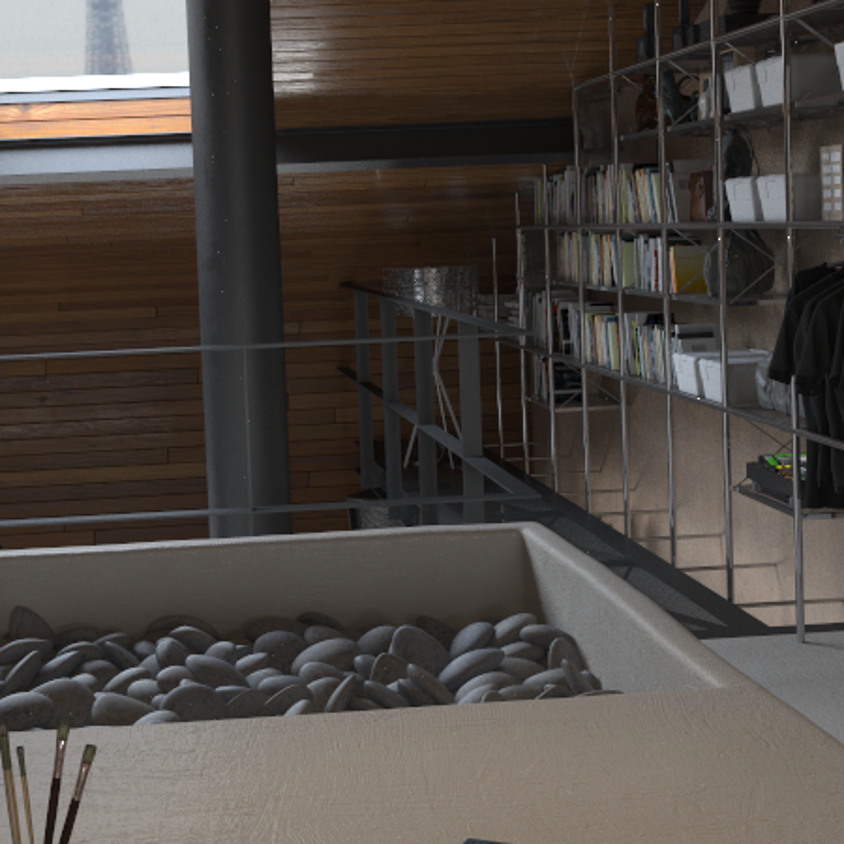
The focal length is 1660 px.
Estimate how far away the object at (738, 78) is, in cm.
534.8
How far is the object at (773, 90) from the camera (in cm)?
504.7
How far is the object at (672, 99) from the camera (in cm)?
612.1
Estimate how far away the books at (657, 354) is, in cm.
620.8
